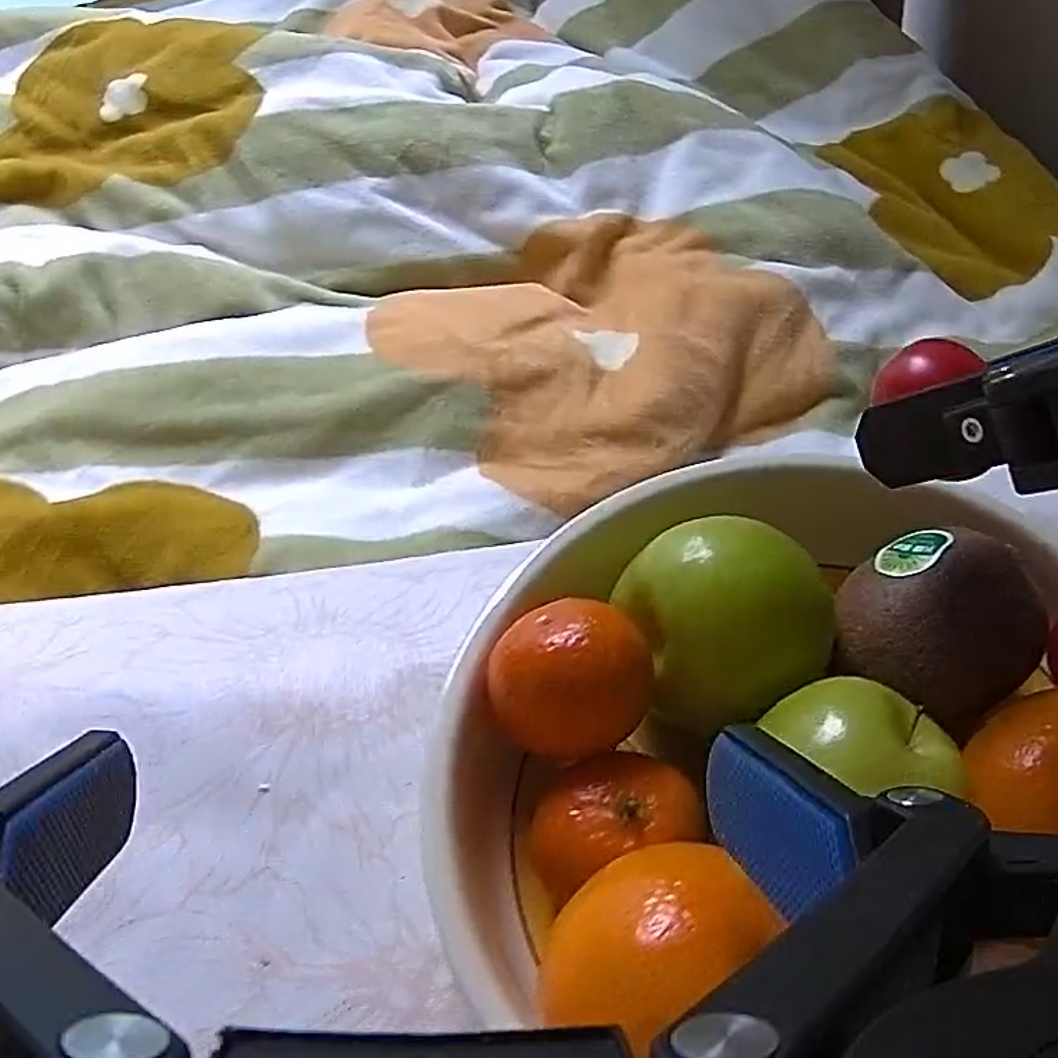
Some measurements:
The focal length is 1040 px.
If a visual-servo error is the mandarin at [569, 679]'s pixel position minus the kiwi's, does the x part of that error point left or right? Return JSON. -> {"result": "left"}
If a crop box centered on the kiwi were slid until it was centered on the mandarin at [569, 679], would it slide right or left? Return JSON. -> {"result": "left"}
